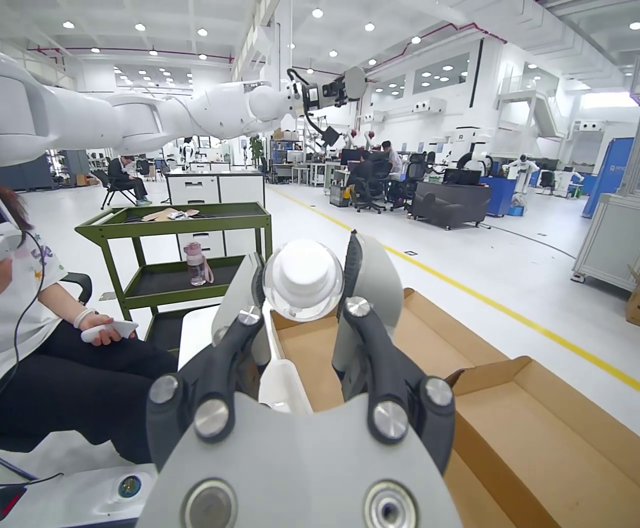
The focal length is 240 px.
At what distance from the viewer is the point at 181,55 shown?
5.83 m

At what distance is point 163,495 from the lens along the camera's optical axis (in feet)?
0.14

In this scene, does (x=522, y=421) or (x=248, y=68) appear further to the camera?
(x=248, y=68)

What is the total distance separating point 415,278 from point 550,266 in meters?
1.58

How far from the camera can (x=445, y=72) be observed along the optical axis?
17.668 ft

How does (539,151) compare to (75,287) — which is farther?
(539,151)

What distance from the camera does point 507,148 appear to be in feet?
16.67

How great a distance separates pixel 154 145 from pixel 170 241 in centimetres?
266.0

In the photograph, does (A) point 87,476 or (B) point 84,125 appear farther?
(A) point 87,476

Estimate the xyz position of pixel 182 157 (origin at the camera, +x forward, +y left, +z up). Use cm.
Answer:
(514.3, 282.6, 206.6)

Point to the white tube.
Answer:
[304, 288]

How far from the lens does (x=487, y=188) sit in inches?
128.56

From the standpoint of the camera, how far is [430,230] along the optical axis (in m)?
3.29

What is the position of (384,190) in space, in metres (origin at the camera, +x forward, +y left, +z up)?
(4.417, -1.339, 1.143)

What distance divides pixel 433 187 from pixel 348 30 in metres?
4.25

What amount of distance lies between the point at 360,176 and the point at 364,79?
3.84 m

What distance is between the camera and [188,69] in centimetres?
600.1

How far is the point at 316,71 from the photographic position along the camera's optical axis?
6429 millimetres
